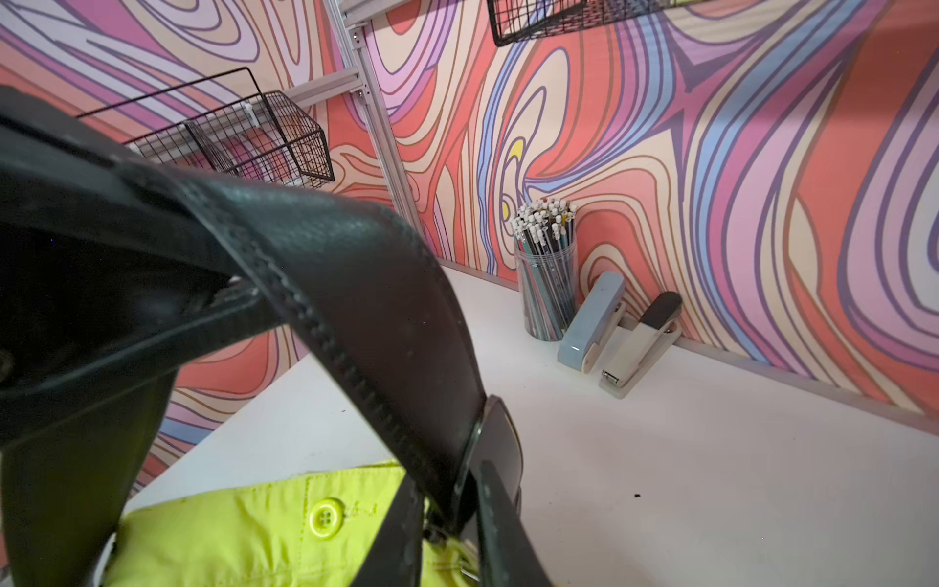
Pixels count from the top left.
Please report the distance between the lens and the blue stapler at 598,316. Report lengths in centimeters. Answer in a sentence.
Relative to the camera, the blue stapler at 598,316 sits at a depth of 45.7 cm.

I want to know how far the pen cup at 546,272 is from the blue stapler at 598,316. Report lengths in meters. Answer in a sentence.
The real-world distance between the pen cup at 546,272 and the blue stapler at 598,316 is approximately 0.096 m.

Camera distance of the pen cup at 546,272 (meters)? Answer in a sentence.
The range from the camera to the pen cup at 546,272 is 0.445 m.

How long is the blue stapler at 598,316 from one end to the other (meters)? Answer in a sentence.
The longest measurement of the blue stapler at 598,316 is around 0.151 m.

